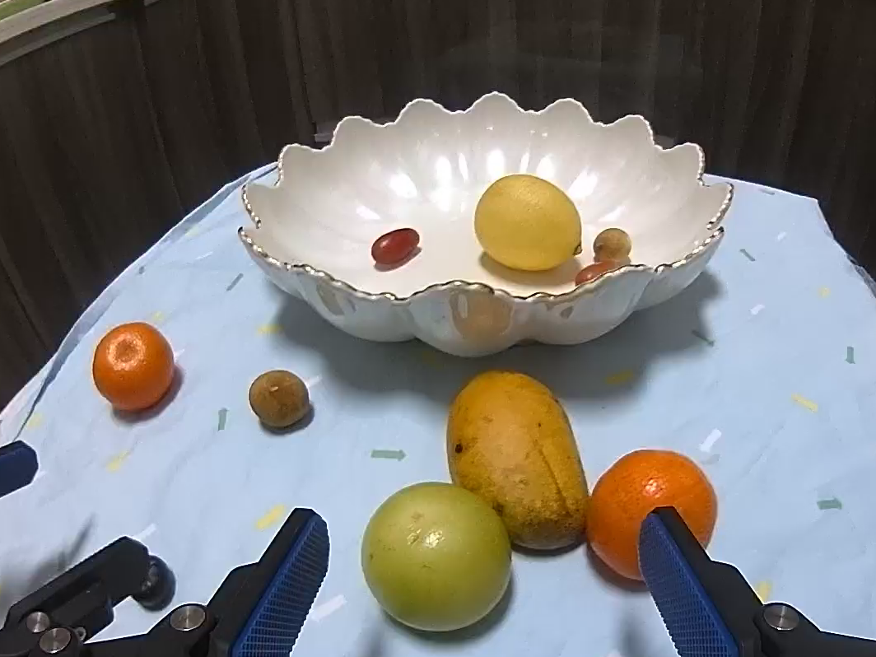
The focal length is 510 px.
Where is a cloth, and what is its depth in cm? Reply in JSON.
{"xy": [774, 373], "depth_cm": 23.3}
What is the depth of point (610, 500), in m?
0.153
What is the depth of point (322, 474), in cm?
20.3
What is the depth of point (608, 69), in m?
0.597
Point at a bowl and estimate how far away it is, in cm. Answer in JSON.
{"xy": [422, 169], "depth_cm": 36.9}
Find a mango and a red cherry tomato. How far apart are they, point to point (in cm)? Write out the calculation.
Mango: pixel (514, 451), depth: about 17.3 cm
Red cherry tomato: pixel (399, 243), depth: about 29.6 cm
Difference across the image: about 12.3 cm
Depth difference = 29.6 - 17.3 = 12.3 cm
Distance = sqrt(difference across the image^2 + depth difference^2) = sqrt(12.3^2 + 12.3^2) = 17.4 cm
